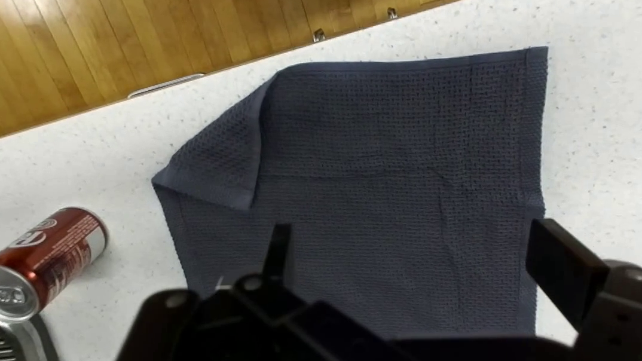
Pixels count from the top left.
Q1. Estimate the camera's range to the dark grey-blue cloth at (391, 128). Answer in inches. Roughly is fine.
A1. Looks like 15 inches.

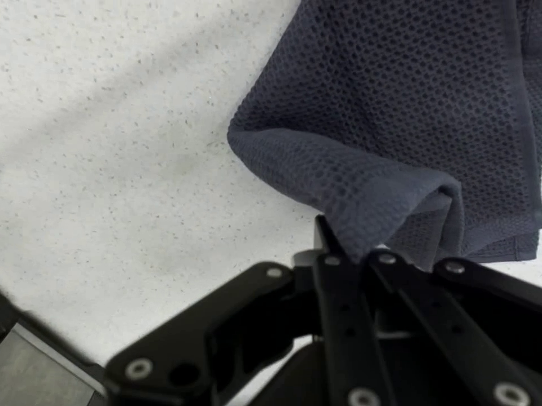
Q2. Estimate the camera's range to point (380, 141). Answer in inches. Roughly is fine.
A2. Looks like 11 inches.

